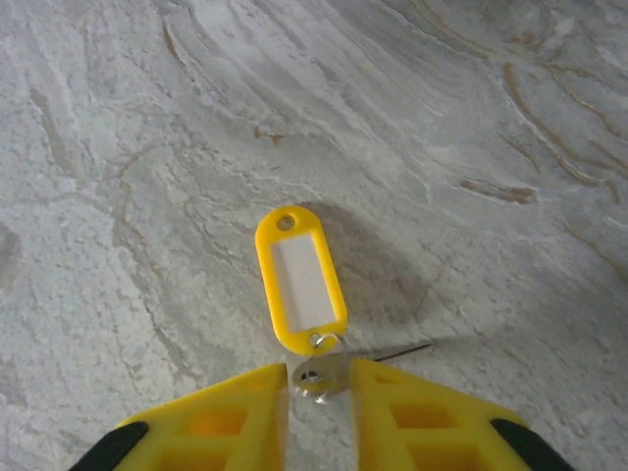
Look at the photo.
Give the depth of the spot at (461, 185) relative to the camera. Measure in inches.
5.0 in from the camera.
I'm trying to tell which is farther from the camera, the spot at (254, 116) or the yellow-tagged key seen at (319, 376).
The spot at (254, 116), by depth.
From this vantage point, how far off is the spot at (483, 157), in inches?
Roughly 5.0 in from the viewpoint.
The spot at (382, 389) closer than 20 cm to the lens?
Yes.
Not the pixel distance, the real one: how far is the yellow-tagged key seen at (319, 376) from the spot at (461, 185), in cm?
The distance is about 7.6 cm.
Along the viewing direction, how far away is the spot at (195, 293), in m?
The camera is 0.124 m from the spot at (195, 293).
